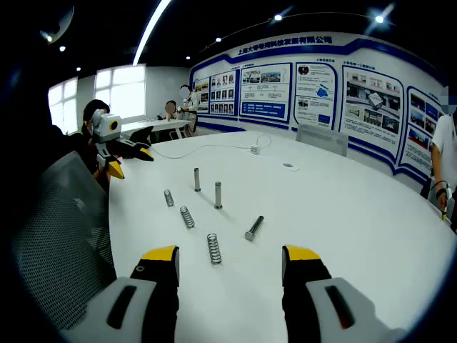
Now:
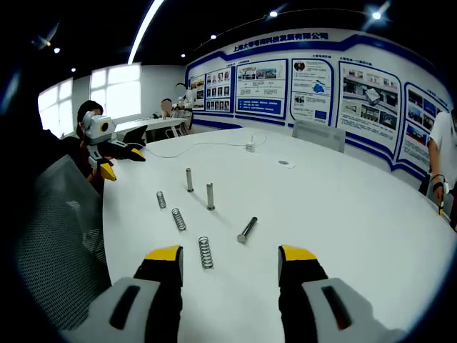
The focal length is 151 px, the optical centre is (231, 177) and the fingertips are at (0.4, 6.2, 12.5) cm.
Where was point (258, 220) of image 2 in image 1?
[264, 219]
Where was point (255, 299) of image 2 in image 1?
[261, 296]
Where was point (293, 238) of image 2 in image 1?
[298, 237]
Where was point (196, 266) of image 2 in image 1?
[205, 262]
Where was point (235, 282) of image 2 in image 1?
[242, 278]
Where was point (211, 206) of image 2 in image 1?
[219, 205]
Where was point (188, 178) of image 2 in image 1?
[196, 177]
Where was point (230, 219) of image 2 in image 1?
[237, 217]
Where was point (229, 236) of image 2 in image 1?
[237, 233]
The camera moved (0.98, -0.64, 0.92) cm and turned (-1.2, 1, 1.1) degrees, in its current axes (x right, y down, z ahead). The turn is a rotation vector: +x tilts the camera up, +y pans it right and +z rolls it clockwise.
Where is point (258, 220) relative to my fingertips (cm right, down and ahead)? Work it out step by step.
In image 1: (264, 219)
Lens distortion: small
Corrected for the turn = (264, 219) rotated by (1.2, -1, -1.1) degrees = (262, 215)
Disparity in y = 215 - 220 = -5 px, too small to triangulate
Depth by eye ≈ 27.4 cm
Right of the camera ≈ 5.1 cm
Down from the camera ≈ 8.2 cm
From the fingertips = (right, down, depth) - fingertips = (5.1, 8.2, 27.4) - (0.4, 6.2, 12.5) = (4.7, 2.0, 14.9) cm
Between the fingers? no
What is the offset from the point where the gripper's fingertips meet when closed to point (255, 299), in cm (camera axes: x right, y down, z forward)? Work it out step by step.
In image 1: (261, 296)
Lens distortion: too large to triangulate
Depth by eye ≈ 13.9 cm
Right of the camera ≈ 3.0 cm
Down from the camera ≈ 15.1 cm
From the fingertips = (right, down, depth) - fingertips = (3.0, 15.1, 13.9) - (0.4, 6.2, 12.5) = (2.6, 8.9, 1.4) cm
Between the fingers? no
